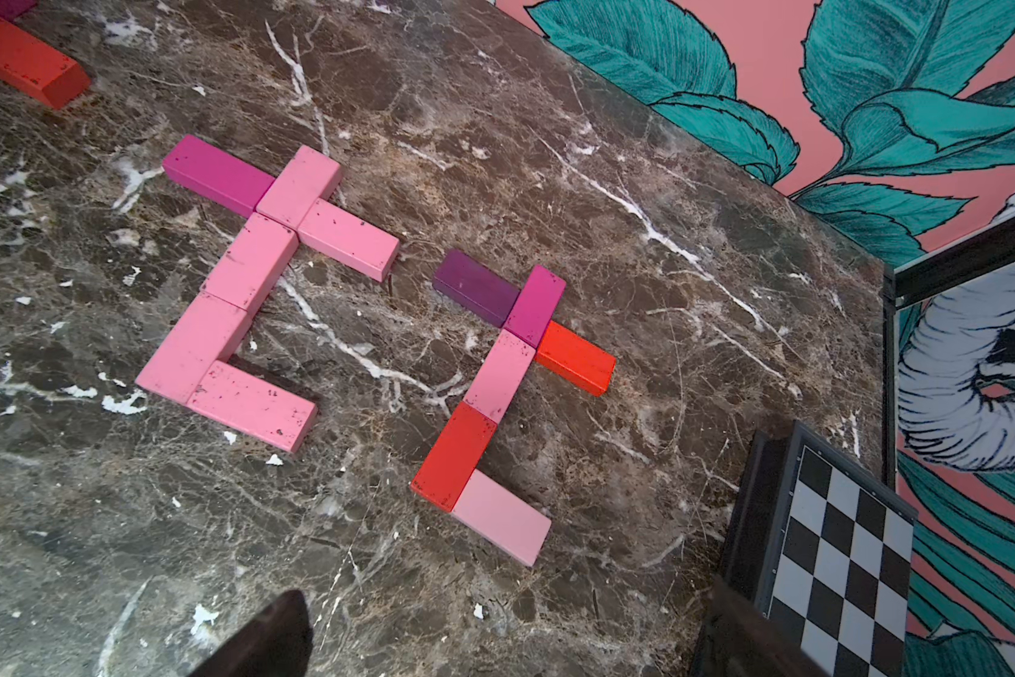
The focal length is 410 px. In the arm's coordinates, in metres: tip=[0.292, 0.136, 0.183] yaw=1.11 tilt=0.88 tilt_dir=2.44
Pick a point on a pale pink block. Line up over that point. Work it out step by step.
Pale pink block: pixel (488, 508)
Where the gripper would land: (430, 573)
Offset right in the image ≈ 0.031 m
Offset up in the image ≈ 0.036 m
Image right, in the arm's axes = (cos(yaw), sin(yaw)) = (cos(1.11), sin(1.11)) = (0.445, 0.896)
Image up, in the arm's axes = (-sin(yaw), cos(yaw)) = (-0.896, 0.445)
Move = offset right * image right + offset up * image up = 0.031 * (0.445, 0.896) + 0.036 * (-0.896, 0.445) = (-0.018, 0.044) m
Target = tip + move = (0.292, 0.136) + (-0.018, 0.044) = (0.274, 0.180) m
Length of the move = sqrt((-0.018)^2 + 0.044^2) = 0.048 m
Already lined up (within 0.02 m)? 0.048 >= 0.02, so no
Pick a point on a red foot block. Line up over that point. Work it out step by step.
Red foot block: pixel (443, 475)
Where the gripper would land: (430, 573)
Offset right in the image ≈ 0.002 m
Offset up in the image ≈ 0.052 m
Image right, in the arm's axes = (cos(yaw), sin(yaw)) = (cos(1.11), sin(1.11)) = (0.445, 0.896)
Image up, in the arm's axes = (-sin(yaw), cos(yaw)) = (-0.896, 0.445)
Move = offset right * image right + offset up * image up = 0.002 * (0.445, 0.896) + 0.052 * (-0.896, 0.445) = (-0.046, 0.025) m
Target = tip + move = (0.292, 0.136) + (-0.046, 0.025) = (0.246, 0.161) m
Length of the move = sqrt((-0.046)^2 + 0.025^2) = 0.052 m
Already lined up (within 0.02 m)? 0.052 >= 0.02, so no
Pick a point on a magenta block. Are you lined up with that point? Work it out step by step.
Magenta block: pixel (208, 171)
Where the gripper would land: (430, 573)
Offset right in the image ≈ -0.165 m
Offset up in the image ≈ 0.226 m
Image right, in the arm's axes = (cos(yaw), sin(yaw)) = (cos(1.11), sin(1.11)) = (0.445, 0.896)
Image up, in the arm's axes = (-sin(yaw), cos(yaw)) = (-0.896, 0.445)
Move = offset right * image right + offset up * image up = -0.165 * (0.445, 0.896) + 0.226 * (-0.896, 0.445) = (-0.276, -0.047) m
Target = tip + move = (0.292, 0.136) + (-0.276, -0.047) = (0.016, 0.089) m
Length of the move = sqrt((-0.276)^2 + (-0.047)^2) = 0.280 m
Lined up (within 0.02 m)? 0.280 >= 0.02, so no
